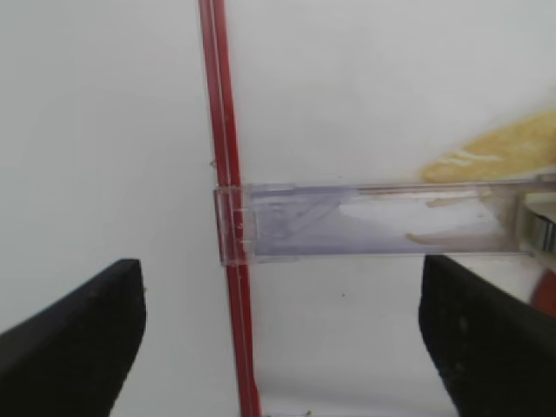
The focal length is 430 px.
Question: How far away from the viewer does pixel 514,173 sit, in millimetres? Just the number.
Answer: 187

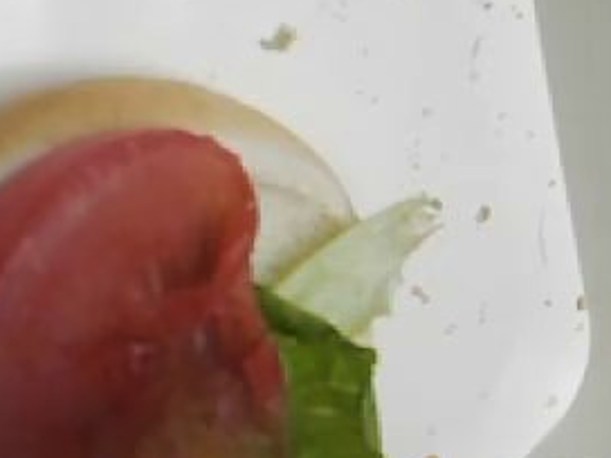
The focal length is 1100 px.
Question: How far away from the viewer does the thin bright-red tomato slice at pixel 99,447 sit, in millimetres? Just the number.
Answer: 131

